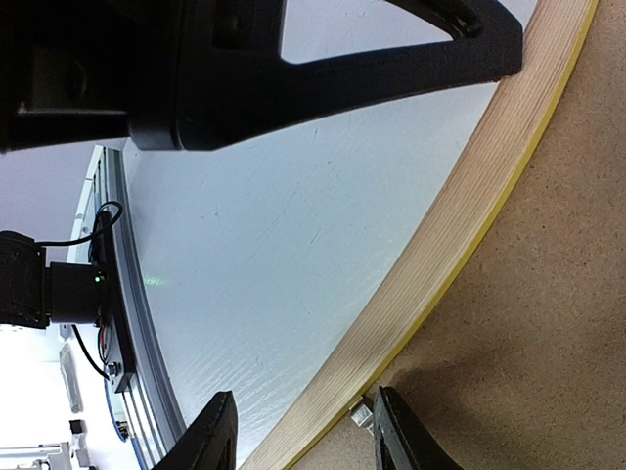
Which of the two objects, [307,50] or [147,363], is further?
[147,363]

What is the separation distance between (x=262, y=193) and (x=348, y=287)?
6.8cm

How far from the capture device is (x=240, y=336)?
0.166 m

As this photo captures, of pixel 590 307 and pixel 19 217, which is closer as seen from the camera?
pixel 590 307

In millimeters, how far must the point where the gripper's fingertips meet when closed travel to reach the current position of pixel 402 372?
34

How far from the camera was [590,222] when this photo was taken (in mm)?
67

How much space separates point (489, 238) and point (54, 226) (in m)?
0.568

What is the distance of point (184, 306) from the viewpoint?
0.698 feet

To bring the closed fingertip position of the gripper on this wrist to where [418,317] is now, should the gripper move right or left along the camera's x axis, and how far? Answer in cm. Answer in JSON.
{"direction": "right", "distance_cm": 3.6}

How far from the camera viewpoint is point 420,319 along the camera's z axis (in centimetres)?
10.0

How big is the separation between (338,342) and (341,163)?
0.228ft

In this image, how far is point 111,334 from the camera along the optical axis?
0.267 m

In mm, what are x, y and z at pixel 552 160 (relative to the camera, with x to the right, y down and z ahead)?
(69, -21, 76)

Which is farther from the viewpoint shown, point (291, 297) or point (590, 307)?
point (291, 297)

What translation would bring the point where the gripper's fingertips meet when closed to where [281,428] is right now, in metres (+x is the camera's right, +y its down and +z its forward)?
(-0.011, 0.035, 0.042)

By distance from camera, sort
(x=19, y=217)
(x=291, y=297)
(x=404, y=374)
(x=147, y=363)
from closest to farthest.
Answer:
(x=404, y=374) → (x=291, y=297) → (x=147, y=363) → (x=19, y=217)

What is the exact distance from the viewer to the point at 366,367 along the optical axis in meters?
0.110

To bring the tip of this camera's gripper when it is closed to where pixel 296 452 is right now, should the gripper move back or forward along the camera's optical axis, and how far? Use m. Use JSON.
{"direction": "forward", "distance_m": 0.032}

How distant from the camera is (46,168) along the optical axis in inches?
14.02

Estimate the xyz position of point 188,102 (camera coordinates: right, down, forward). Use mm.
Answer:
(-17, -19, 45)

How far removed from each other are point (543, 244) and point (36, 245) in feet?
1.190

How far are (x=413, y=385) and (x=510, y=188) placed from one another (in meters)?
0.068

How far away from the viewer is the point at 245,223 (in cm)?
17.1

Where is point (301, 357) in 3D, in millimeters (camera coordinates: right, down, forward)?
(-2, 51, 135)

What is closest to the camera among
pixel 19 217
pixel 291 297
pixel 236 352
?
pixel 291 297

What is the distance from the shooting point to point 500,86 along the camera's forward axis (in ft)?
0.280
